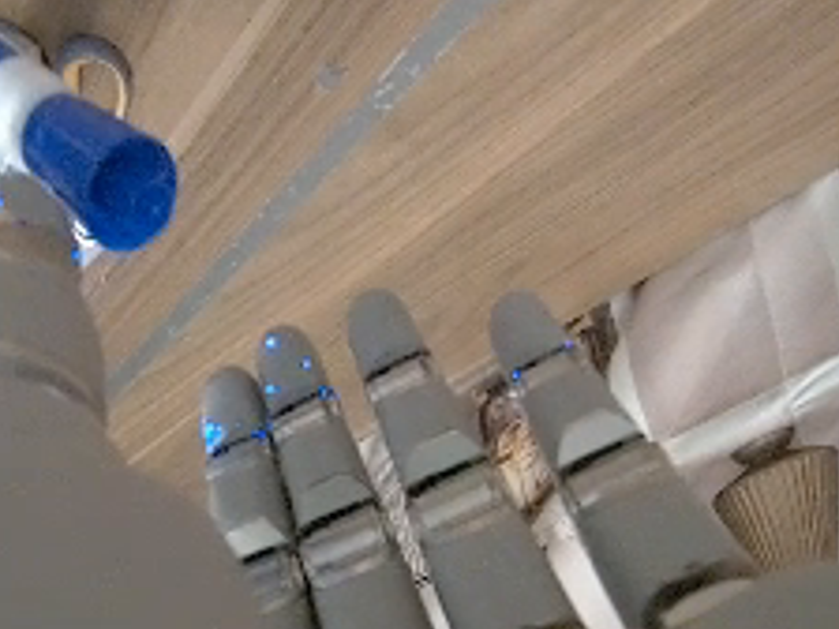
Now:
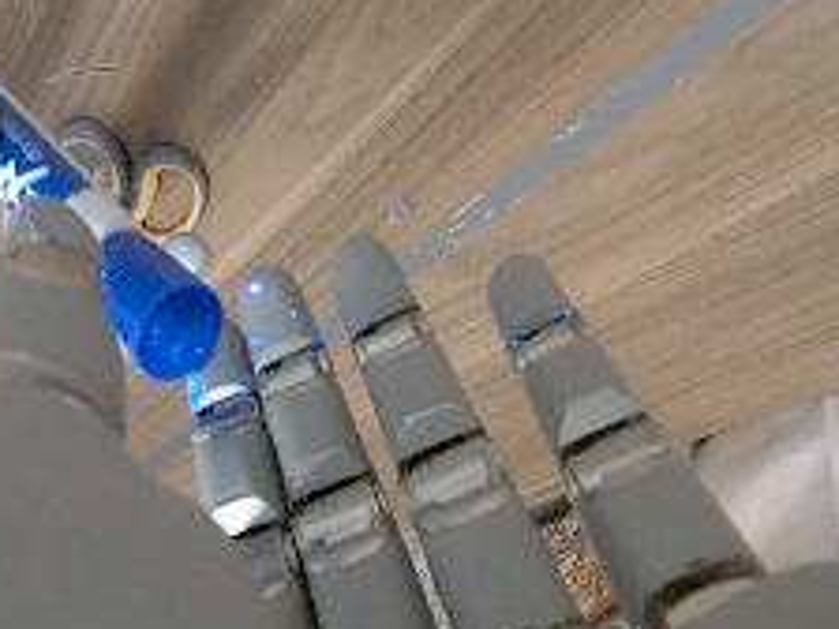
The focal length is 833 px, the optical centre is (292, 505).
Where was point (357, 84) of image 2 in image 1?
out of view
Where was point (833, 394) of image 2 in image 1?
[759, 216]
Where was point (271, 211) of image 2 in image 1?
[199, 96]
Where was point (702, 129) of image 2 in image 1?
out of view
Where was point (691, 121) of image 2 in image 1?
out of view
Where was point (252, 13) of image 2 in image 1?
out of view
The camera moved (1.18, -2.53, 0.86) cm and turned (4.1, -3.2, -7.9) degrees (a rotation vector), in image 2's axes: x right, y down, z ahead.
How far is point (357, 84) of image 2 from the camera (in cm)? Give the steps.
Match in image 1: out of view, so can't triangulate
Depth by eye ≈ 37.7 cm
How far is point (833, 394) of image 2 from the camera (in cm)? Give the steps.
Match in image 1: (759, 216)
Lens distortion: small, but non-square pixels can throw off triangulation
Depth by eye ≈ 52.2 cm
